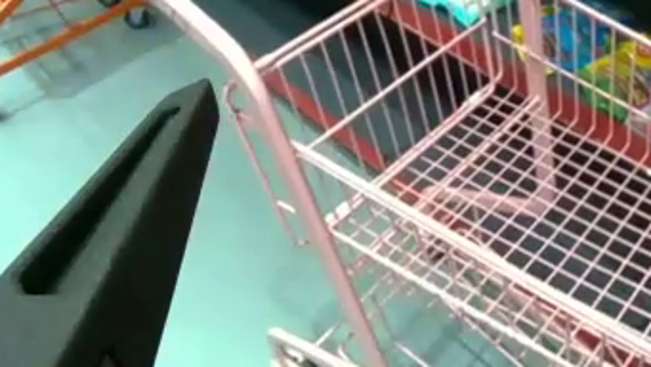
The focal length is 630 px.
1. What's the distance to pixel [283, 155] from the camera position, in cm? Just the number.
50.2
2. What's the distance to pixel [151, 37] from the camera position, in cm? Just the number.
191.0
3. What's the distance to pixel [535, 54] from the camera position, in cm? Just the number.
71.4
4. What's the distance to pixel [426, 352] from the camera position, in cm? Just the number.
112.9
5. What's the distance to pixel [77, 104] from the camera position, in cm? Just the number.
177.2
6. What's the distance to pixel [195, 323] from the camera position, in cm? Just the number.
126.5
